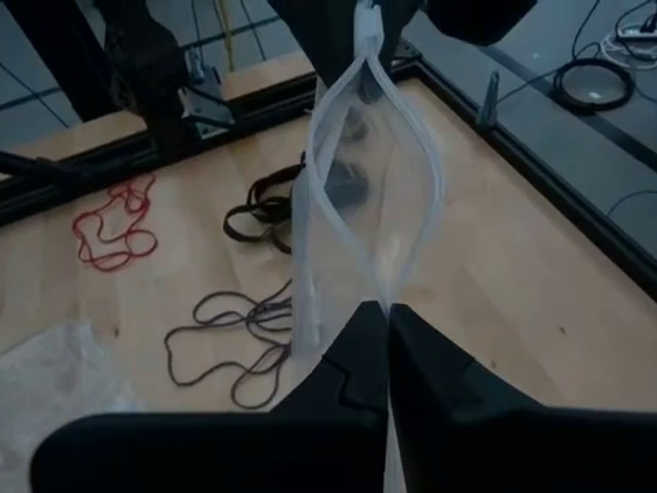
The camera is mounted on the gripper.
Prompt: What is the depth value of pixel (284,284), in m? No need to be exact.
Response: 0.46 metres

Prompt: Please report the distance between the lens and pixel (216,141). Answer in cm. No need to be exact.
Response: 63 centimetres

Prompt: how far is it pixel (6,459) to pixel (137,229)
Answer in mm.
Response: 266 millimetres

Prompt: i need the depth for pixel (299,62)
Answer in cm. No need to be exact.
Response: 74 centimetres

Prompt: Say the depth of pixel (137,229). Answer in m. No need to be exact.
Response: 0.55 metres

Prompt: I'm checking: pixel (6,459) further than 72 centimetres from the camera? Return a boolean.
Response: false

